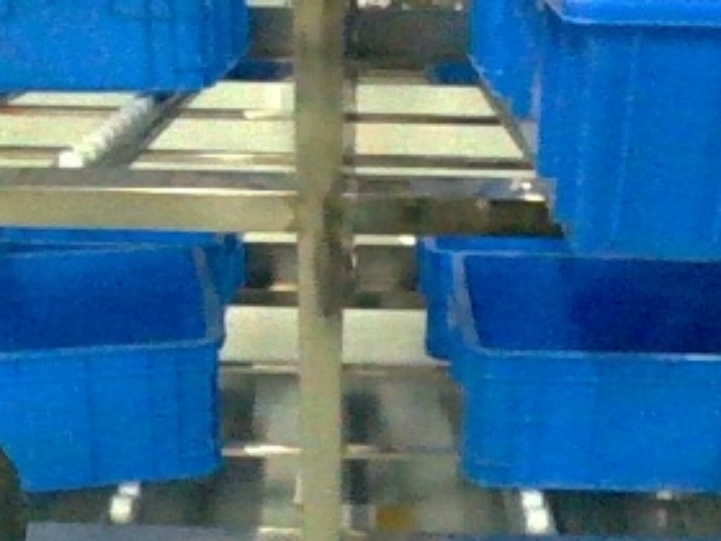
1. In terms of distance to the camera, which is greater: the spot at column 150, row 475 or the spot at column 189, row 274?
spot at column 189, row 274
2. Which of the spot at column 572, row 230 and the spot at column 47, row 55 is at the greater distance from the camera?
spot at column 47, row 55
3. Seen from the camera, which is farther off, the spot at column 171, row 243 or the spot at column 503, row 356?
spot at column 171, row 243
4. the depth at the spot at column 27, row 387 in cm?
104.0
5. Judging from the image, how far is the spot at column 47, row 55 from the spot at column 171, row 243 in cm?
30.8
6. Tell me the distance between the spot at column 572, row 230 and the spot at column 150, row 475. (in cm)
61.4
7. Can you measure the spot at column 189, row 274 to the spot at column 27, row 387 in cm?
31.3
